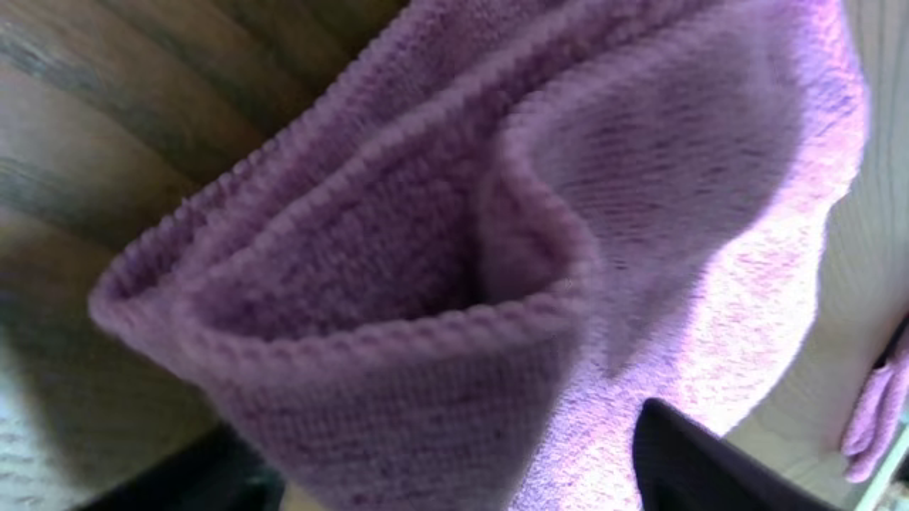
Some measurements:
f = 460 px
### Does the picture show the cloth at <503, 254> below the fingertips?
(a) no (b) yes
a

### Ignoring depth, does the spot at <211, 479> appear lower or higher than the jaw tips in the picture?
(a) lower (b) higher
a

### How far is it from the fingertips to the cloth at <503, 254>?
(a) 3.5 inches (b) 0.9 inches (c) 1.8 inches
c

